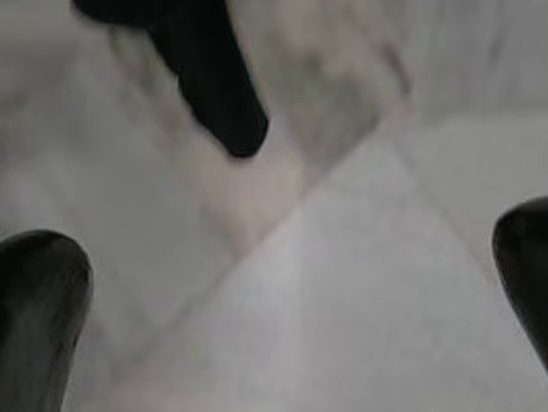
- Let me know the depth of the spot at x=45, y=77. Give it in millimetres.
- roughly 796 millimetres
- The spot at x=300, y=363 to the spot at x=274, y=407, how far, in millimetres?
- roughly 52 millimetres
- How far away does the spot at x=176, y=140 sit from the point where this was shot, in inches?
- roughly 30.4 inches
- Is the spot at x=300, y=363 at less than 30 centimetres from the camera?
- no
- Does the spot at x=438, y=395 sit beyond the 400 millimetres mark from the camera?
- yes
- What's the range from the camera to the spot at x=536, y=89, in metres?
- roughly 0.865 metres
